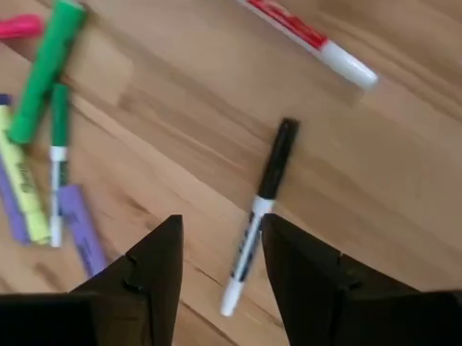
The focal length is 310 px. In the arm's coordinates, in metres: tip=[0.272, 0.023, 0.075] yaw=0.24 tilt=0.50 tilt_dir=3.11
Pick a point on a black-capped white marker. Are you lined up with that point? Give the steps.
Black-capped white marker: pixel (260, 206)
Going straight down, the gripper lands at: (280, 177)
Error right in the image ≈ -0.011 m
Error up in the image ≈ -0.019 m
Image right, in the arm's axes = (cos(yaw), sin(yaw)) = (cos(0.24), sin(0.24)) = (0.971, 0.238)
Image up, in the arm's axes = (-sin(yaw), cos(yaw)) = (-0.238, 0.971)
Move = error right × image right + error up × image up = -0.011 × (0.971, 0.238) + (-0.019) × (-0.238, 0.971) = (-0.006, -0.021) m
New position = tip + move = (0.272, 0.023) + (-0.006, -0.021) = (0.266, 0.002) m
Distance to move = √((-0.006)² + (-0.021)²) = 0.022 m
Lined up (within 0.02 m)? 0.022 ≥ 0.02, so no
